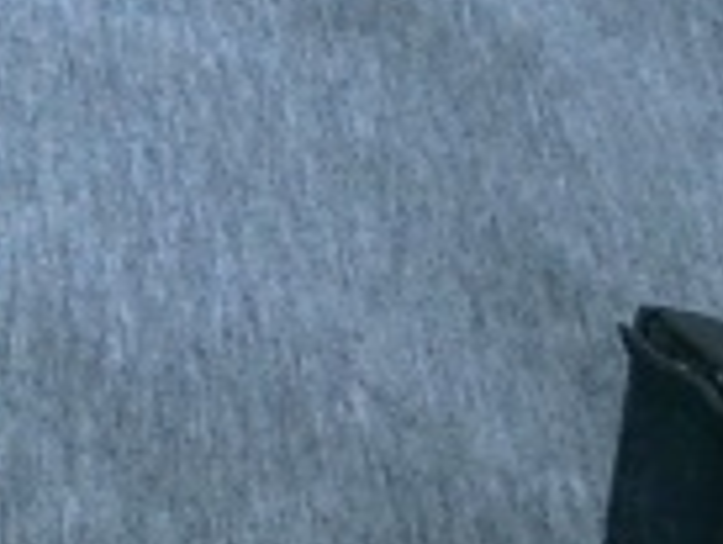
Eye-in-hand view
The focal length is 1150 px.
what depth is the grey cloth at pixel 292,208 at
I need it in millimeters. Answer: 141
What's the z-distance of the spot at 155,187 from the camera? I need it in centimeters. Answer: 14
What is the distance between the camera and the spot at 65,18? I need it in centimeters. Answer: 15
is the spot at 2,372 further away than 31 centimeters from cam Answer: No.
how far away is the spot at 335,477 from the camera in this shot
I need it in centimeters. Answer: 13
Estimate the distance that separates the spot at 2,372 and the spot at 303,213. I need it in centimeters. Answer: 4
